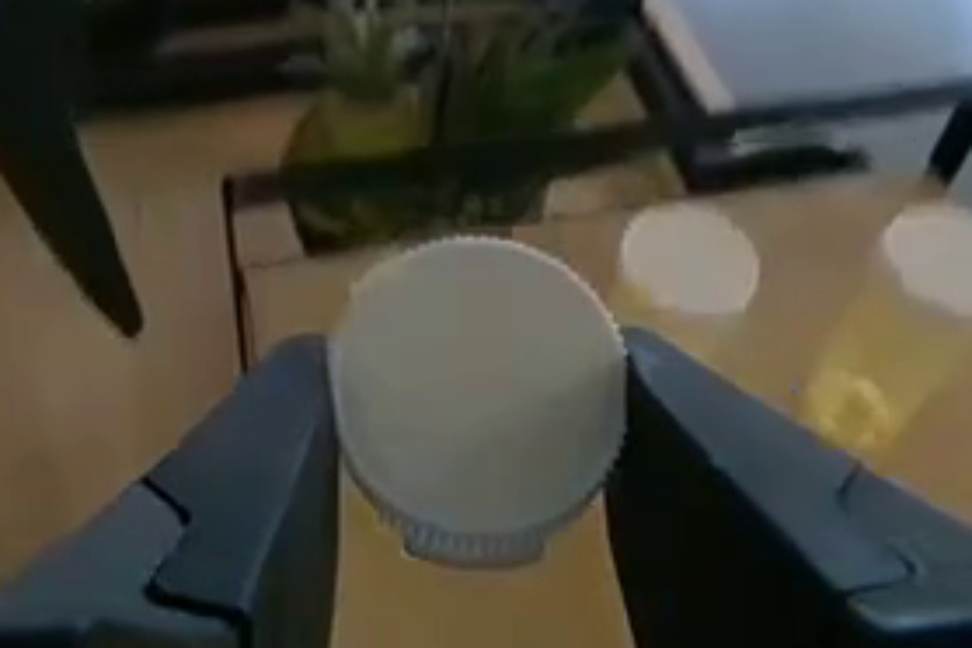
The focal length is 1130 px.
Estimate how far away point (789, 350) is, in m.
0.273
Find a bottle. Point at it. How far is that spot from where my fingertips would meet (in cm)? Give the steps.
Where the fingertips would meet: pixel (478, 380), depth: about 10.9 cm
Bottle: pixel (475, 398), depth: about 9.6 cm
Ahead = object depth - fingertip depth = 9.6 - 10.9 = -1.3 cm
Right of the fingertips: about -0.1 cm
Down from the fingertips: about -0.1 cm
Total distance = sqrt(ahead^2 + right^2 + down^2) = sqrt((-1.3)^2 + (-0.1)^2 + (-0.1)^2) = 1.3 cm
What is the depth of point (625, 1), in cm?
57.2
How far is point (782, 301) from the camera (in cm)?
28.3
